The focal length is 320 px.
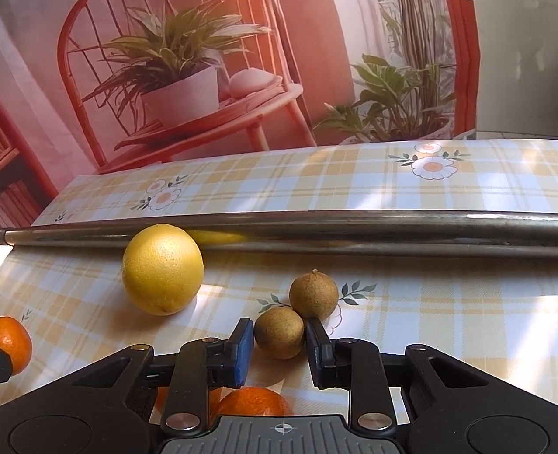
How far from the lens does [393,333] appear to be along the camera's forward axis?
0.157 meters

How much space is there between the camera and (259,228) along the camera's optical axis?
0.211m

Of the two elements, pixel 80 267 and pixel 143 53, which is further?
pixel 143 53

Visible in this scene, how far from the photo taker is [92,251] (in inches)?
11.99

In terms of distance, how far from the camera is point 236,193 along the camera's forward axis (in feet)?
0.987

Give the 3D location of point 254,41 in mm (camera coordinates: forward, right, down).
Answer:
(523, -45, -337)

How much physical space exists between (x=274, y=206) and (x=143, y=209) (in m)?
0.158

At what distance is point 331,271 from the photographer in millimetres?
201

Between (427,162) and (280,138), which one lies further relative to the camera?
(280,138)

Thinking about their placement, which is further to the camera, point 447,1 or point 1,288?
point 447,1

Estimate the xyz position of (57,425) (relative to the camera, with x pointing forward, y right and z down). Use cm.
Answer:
(4.4, -4.4, 3.8)

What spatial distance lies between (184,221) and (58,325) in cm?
15.8

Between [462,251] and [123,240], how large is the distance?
264 mm

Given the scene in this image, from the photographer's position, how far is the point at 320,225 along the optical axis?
0.642ft

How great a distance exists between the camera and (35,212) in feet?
1.812

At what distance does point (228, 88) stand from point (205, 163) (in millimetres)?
250

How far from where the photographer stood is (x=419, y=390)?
0.070 m

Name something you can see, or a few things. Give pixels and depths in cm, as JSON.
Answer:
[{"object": "lemon", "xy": [161, 270], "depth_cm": 18.2}, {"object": "small brown longan", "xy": [279, 338], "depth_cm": 13.6}]
